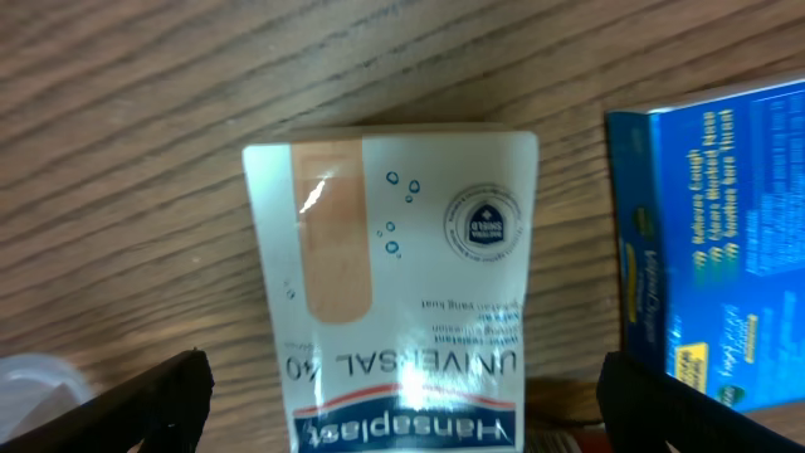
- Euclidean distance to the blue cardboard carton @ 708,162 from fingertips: 10.8 cm
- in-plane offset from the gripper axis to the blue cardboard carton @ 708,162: right by 9.0 cm and up by 3.9 cm
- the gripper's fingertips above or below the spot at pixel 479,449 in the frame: above
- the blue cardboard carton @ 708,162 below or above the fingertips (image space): above
